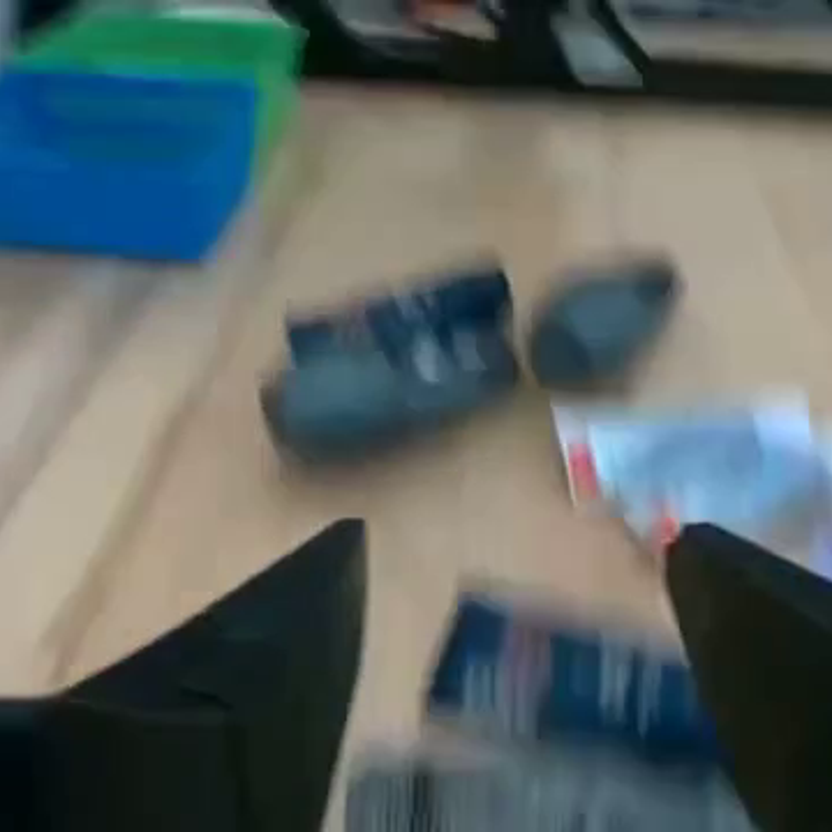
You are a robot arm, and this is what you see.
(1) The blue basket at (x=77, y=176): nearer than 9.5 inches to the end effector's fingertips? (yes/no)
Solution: no
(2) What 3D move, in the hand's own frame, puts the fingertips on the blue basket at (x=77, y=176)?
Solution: left by 7.1 inches, up by 1.6 inches and forward by 10.6 inches
